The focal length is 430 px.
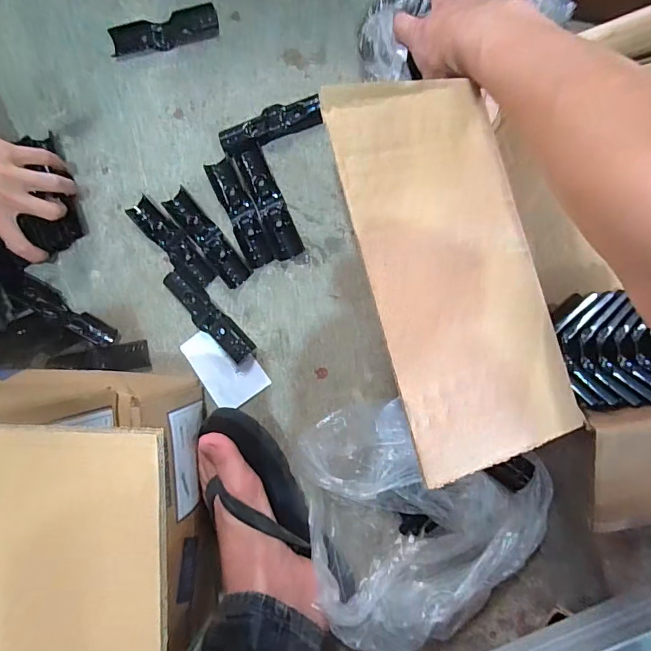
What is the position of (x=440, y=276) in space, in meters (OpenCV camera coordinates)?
(0.076, -0.032, 0.286)

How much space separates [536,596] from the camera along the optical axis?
45.1 centimetres

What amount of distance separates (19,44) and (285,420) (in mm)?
560

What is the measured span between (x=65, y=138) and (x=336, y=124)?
15.92 inches

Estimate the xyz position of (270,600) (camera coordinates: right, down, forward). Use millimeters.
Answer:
(-50, 248, 395)

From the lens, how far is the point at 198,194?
1.597 ft

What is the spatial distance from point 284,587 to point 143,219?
418 millimetres

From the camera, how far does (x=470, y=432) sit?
277 mm

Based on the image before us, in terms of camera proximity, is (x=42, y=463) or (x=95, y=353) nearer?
(x=42, y=463)

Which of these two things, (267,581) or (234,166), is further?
(234,166)

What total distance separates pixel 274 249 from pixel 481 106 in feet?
0.798

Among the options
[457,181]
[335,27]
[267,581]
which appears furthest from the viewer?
[335,27]

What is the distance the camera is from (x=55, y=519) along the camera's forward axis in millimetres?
213

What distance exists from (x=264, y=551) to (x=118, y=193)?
42.8 centimetres

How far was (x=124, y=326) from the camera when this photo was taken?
514 mm

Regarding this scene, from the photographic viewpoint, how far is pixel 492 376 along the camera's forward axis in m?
0.289

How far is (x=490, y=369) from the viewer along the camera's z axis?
0.289 meters

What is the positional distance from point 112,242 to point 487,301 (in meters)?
0.433

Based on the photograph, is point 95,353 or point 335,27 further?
point 95,353

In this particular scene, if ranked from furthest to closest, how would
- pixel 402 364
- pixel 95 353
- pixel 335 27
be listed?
pixel 95 353 → pixel 335 27 → pixel 402 364

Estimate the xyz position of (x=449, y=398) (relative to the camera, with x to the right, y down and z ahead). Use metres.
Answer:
(0.078, 0.046, 0.277)

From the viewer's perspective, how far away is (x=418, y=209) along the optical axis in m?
0.289

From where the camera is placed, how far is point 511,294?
0.302 m
